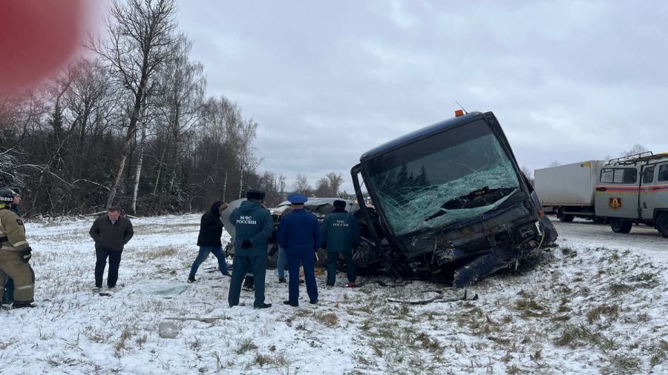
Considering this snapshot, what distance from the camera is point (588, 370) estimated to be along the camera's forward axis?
3885 mm

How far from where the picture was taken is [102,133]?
35906mm

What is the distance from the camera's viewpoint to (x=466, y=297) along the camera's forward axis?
21.8ft

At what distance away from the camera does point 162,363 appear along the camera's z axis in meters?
3.96

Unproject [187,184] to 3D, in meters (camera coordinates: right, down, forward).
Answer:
(-16.60, -0.38, 49.94)

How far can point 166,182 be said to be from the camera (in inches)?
1754

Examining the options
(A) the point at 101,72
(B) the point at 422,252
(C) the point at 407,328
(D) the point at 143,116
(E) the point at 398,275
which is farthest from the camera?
(A) the point at 101,72

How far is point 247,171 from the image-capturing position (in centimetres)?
5488

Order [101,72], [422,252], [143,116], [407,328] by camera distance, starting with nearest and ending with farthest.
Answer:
[407,328]
[422,252]
[143,116]
[101,72]

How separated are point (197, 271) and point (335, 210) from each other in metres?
3.48

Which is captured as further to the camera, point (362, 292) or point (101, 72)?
point (101, 72)

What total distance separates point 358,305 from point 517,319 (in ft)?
7.26

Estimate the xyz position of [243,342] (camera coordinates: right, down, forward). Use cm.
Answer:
(-94, 161, 457)

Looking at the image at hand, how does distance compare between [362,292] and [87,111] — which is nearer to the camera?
[362,292]

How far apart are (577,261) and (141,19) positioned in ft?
87.1

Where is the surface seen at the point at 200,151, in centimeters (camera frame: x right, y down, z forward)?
(-1583, -425, 5209)

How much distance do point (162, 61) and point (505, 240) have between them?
2547 centimetres

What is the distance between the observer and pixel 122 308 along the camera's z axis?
5844 mm

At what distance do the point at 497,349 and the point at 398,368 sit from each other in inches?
47.5

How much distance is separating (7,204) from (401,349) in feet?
17.8

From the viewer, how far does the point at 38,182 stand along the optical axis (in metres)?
26.6

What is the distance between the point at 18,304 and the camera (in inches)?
230
